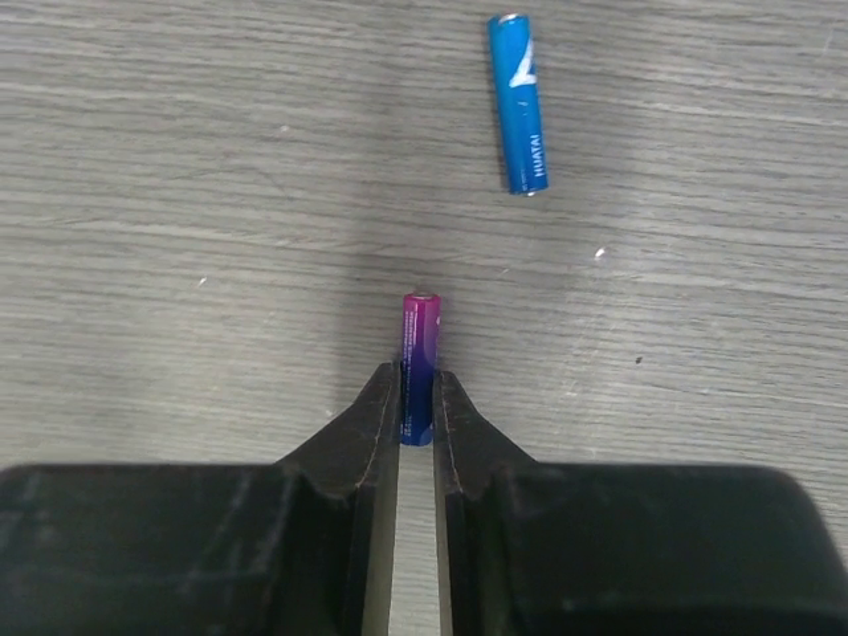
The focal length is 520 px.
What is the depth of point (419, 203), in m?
0.14
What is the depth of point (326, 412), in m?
0.15
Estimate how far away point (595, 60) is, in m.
0.13
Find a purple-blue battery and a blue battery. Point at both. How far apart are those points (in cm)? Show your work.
Purple-blue battery: pixel (422, 308), depth ≈ 13.9 cm
Blue battery: pixel (510, 39), depth ≈ 12.3 cm
Difference in the image plane ≈ 6.7 cm
Depth difference = 13.9 - 12.3 = 1.6 cm
Distance = √(difference in the image plane² + depth difference²) = √(6.7² + 1.6²) = 6.9 cm
